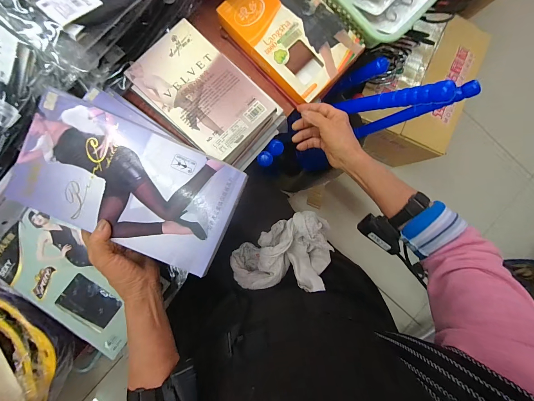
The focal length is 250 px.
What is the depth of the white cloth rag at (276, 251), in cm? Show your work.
Edges: (232, 251), (333, 251)
True size ≈ 17.5 cm
Size in pixels = 333 − 232 = 101 px
Depth = focal length × true size ÷ size in pixels = 250 × 17.5 ÷ 101 = 43.3 cm
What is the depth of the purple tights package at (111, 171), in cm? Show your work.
Edges: (27, 133), (232, 216)
True size ≈ 28.5 cm
Size in pixels = √((232 − 27)² + (216 − 133)²) = 221 px
Depth = focal length × true size ÷ size in pixels = 250 × 28.5 ÷ 221 = 32.2 cm
